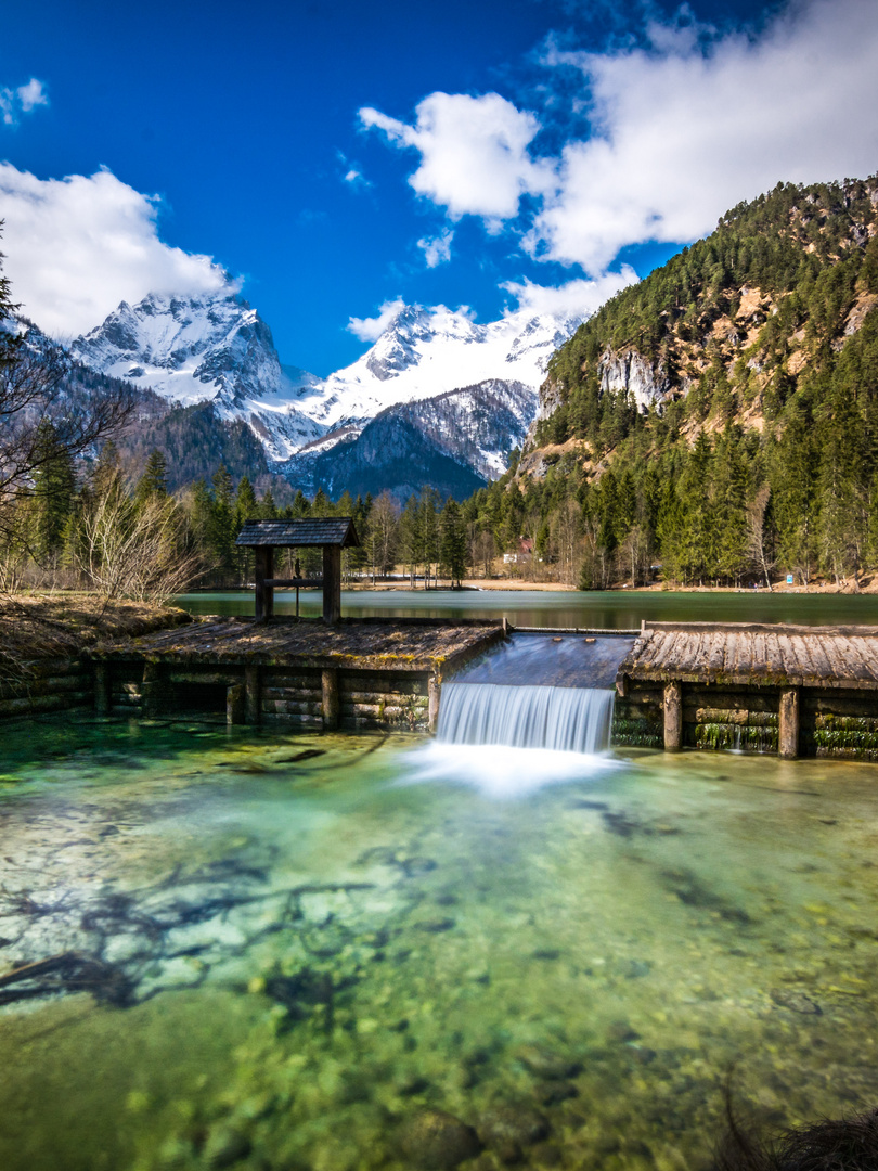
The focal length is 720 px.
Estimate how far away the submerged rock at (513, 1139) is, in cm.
371.1
